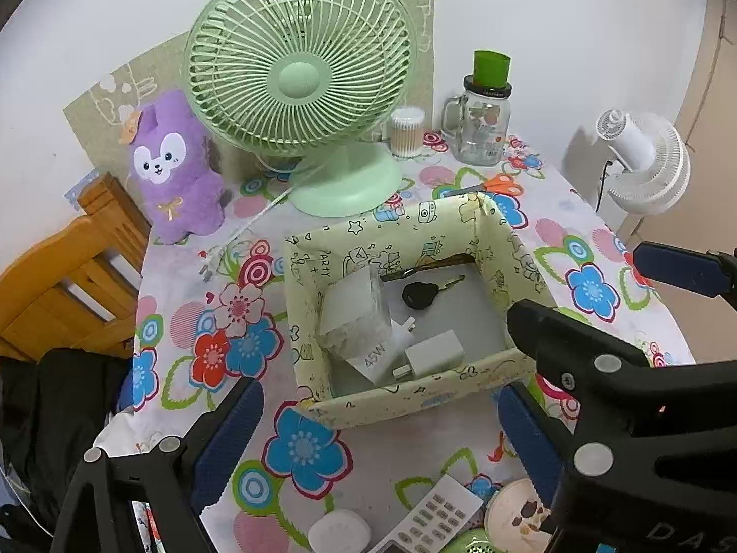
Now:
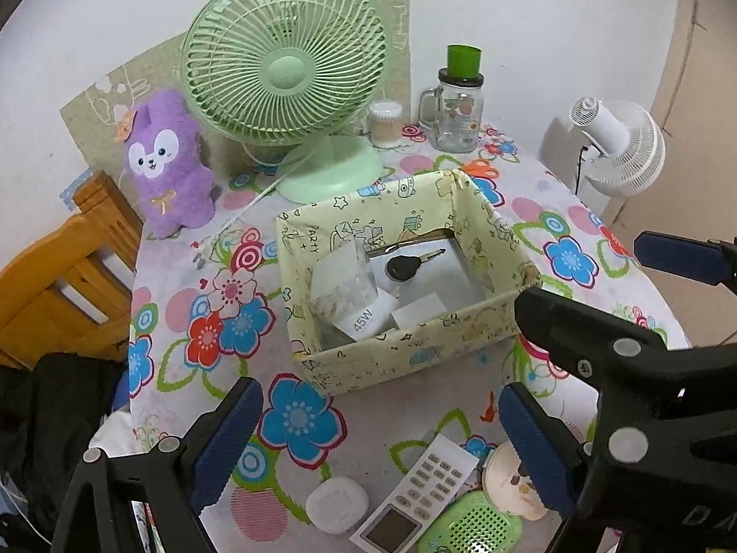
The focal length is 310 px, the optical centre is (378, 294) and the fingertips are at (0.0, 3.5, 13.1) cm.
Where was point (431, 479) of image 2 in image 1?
[434, 518]
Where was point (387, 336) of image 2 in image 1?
[400, 387]
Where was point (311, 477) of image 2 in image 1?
[315, 507]
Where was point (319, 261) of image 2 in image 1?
[330, 286]
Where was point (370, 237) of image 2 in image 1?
[386, 262]
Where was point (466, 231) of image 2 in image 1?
[489, 262]
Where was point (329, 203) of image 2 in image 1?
[343, 228]
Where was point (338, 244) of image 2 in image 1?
[352, 269]
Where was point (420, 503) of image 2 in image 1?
[422, 541]
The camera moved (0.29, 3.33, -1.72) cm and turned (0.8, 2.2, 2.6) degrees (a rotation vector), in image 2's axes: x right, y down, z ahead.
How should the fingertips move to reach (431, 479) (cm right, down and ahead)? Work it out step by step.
In image 1: (434, 518)
Lens distortion: too large to triangulate
Depth by eye ≈ 21.8 cm
Right of the camera ≈ 4.3 cm
Down from the camera ≈ 15.1 cm
From the fingertips = (right, down, depth) - fingertips = (4.3, 15.1, 21.8) - (0.0, 3.5, 13.1) = (4.3, 11.6, 8.7) cm
Is that point where the fingertips would close? no
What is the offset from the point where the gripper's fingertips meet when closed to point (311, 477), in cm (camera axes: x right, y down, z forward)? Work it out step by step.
In image 1: (315, 507)
Lens distortion: too large to triangulate
Depth by eye ≈ 23.9 cm
Right of the camera ≈ -6.0 cm
Down from the camera ≈ 16.5 cm
From the fingertips = (right, down, depth) - fingertips = (-6.0, 16.5, 23.9) - (0.0, 3.5, 13.1) = (-6.0, 13.0, 10.8) cm
Is that point where the fingertips would close? no
